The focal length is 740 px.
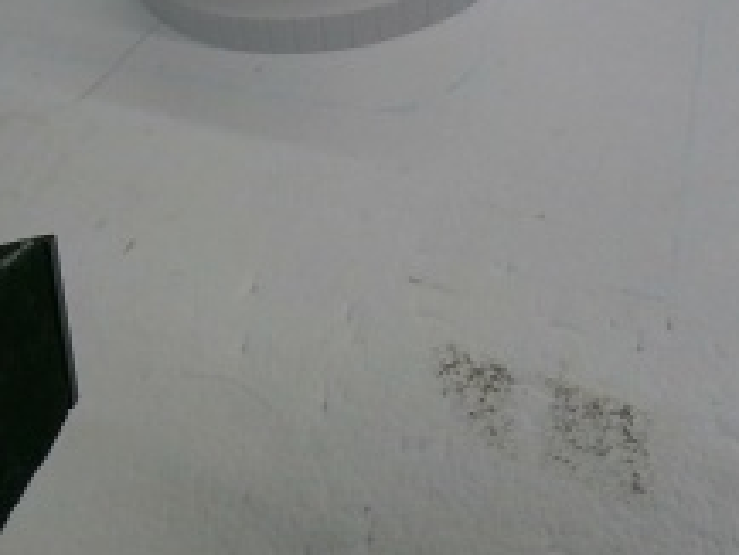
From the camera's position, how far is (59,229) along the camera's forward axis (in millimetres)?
223

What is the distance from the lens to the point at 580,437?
0.567 ft

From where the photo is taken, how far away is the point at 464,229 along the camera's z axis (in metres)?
0.212

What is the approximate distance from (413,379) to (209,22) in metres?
0.165

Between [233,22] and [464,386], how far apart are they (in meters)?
0.164

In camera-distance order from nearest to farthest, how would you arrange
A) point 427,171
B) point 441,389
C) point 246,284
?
1. point 441,389
2. point 246,284
3. point 427,171

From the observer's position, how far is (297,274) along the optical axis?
8.14 inches

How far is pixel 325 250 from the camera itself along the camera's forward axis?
21.1 cm

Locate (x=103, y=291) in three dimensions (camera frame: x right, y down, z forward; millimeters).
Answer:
(-75, 4, 207)

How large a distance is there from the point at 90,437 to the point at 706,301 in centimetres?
15.8

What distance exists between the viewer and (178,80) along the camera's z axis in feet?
0.871

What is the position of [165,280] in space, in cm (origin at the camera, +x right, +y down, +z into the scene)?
(-5.8, 0.1, 20.8)

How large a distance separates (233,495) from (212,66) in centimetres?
16.4

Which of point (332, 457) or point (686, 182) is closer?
point (332, 457)

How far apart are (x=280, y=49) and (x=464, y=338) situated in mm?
138

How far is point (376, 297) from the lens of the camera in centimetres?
20.0

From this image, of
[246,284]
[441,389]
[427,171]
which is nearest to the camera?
[441,389]

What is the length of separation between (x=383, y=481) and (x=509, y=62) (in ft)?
0.511

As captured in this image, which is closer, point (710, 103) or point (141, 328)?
point (141, 328)

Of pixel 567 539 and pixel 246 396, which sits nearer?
pixel 567 539

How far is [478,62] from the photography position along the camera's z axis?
0.846ft

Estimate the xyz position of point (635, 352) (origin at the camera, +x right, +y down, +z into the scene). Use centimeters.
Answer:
(6.5, 1.8, 18.5)

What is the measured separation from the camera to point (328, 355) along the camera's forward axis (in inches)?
7.48
